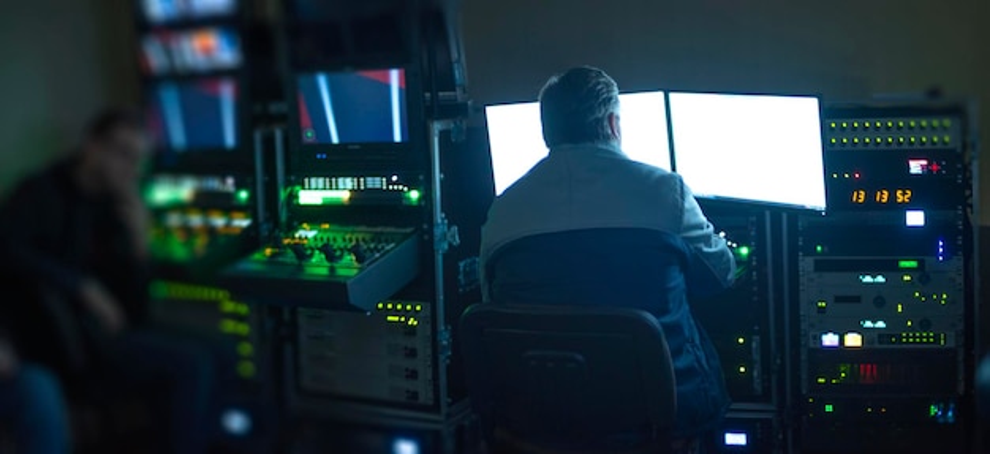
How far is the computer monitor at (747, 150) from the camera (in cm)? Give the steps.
Edges: (673, 152), (823, 153)
Physical span ≈ 31.4 cm
Span in pixels = √((823 − 673)² + (153 − 152)²) = 150 px
Focal length ≈ 1060 px
Distance = focal length × physical span ÷ span in pixels = 1060 × 31.4 ÷ 150 = 221.9 cm
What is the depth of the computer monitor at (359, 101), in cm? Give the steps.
Edges: (297, 105), (406, 106)
Physical span ≈ 23.2 cm
Span in pixels = √((406 − 297)² + (106 − 105)²) = 109 px
Distance = focal length × physical span ÷ span in pixels = 1060 × 23.2 ÷ 109 = 225.6 cm
